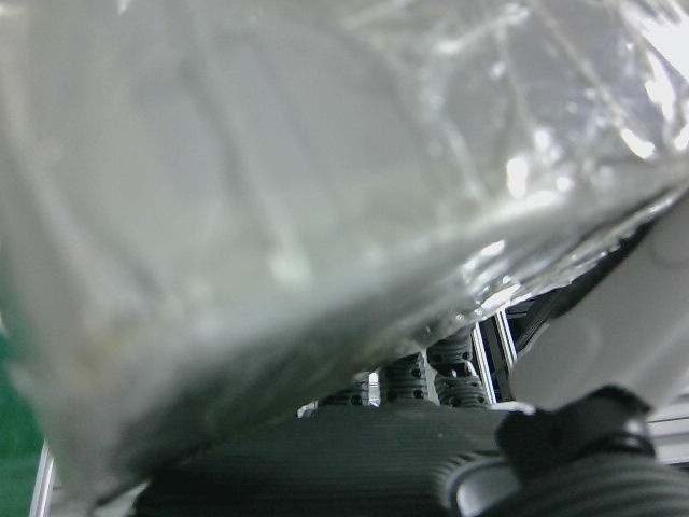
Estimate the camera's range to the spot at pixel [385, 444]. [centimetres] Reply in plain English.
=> The camera is 8.4 cm from the spot at pixel [385, 444].
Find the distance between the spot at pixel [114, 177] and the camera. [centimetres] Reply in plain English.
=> Looks like 10.3 cm.
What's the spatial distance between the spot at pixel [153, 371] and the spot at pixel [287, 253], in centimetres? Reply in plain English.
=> Close to 3.4 cm.
